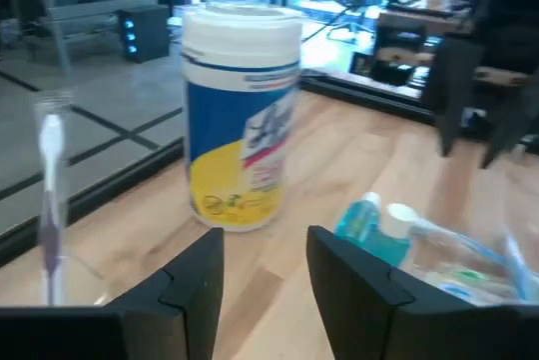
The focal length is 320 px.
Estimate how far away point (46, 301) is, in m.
0.281
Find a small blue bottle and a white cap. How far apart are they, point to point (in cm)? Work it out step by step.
Small blue bottle: at (387, 244), depth ≈ 27.0 cm
White cap: at (402, 216), depth ≈ 25.7 cm
Gap across the image ≈ 2.6 cm
Depth gap = 27.0 − 25.7 = 1.3 cm
Straight-line distance = √(gap across the image² + depth gap²) = √(2.6² + 1.3²) = 2.9 cm
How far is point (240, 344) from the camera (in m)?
0.259
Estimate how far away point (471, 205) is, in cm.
41.3
